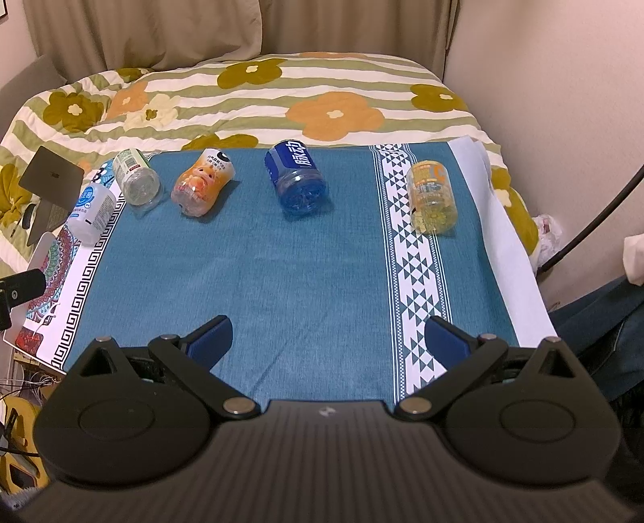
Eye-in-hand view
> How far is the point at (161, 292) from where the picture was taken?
31.7 centimetres
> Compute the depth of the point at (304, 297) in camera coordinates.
31.9 centimetres
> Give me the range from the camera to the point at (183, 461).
3.8 centimetres
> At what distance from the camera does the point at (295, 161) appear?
35.0 centimetres
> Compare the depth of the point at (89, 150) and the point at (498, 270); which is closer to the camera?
the point at (498, 270)
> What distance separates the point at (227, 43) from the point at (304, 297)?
135.9 centimetres
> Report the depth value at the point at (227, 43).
110.7 centimetres
